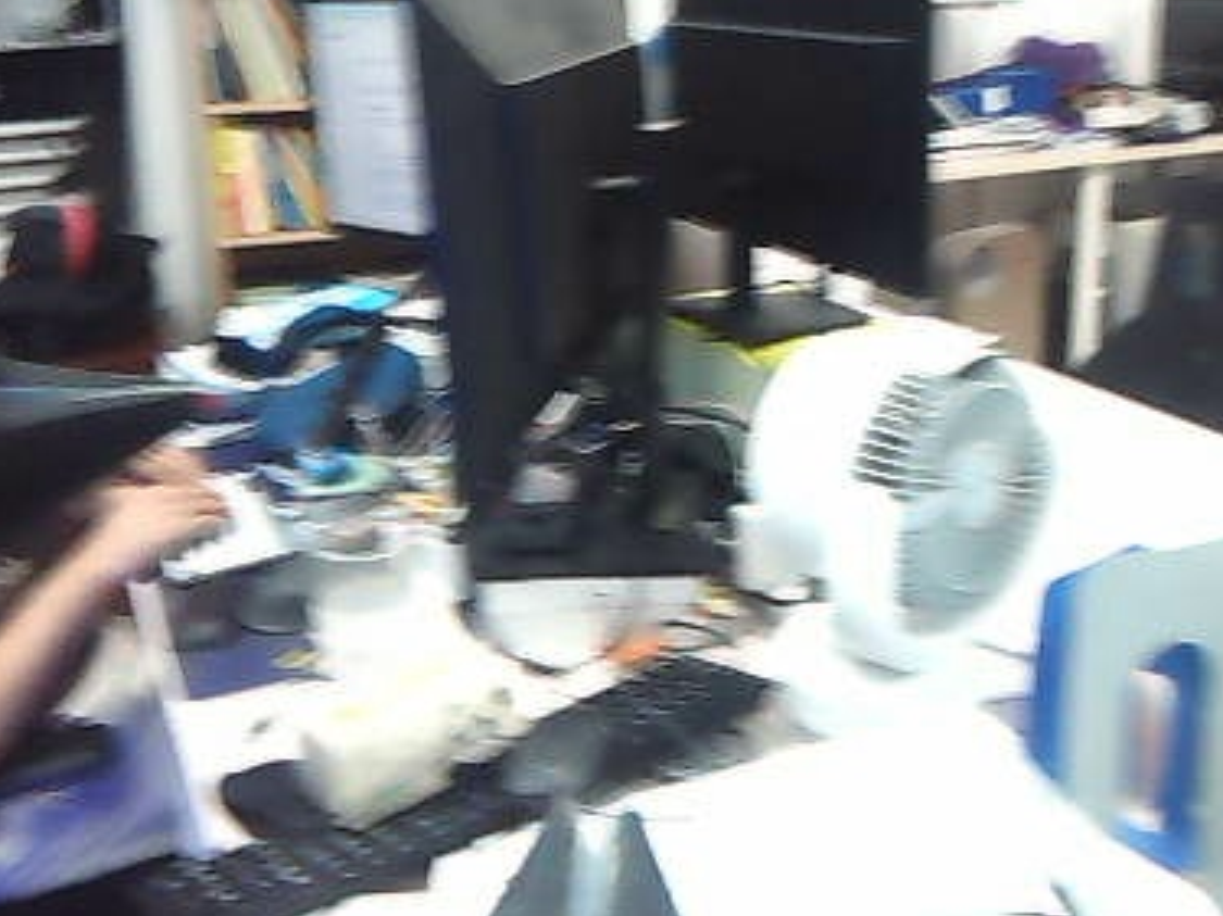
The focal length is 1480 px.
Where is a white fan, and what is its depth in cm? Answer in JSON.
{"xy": [895, 444], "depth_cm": 104.8}
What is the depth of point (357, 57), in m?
1.91
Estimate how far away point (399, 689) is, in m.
1.02
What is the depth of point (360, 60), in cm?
190.3
